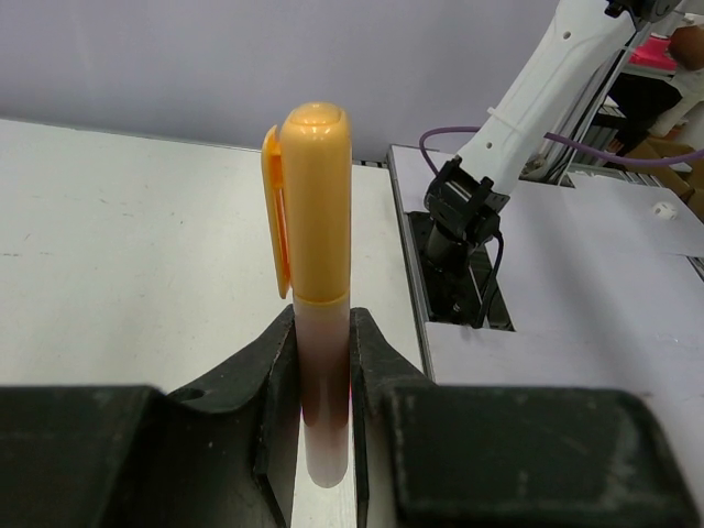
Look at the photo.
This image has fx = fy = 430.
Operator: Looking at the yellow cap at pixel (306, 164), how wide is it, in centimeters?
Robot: 1.9cm.
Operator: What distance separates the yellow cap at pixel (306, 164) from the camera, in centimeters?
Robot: 8.6cm.
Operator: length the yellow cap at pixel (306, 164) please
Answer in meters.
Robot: 0.044m.
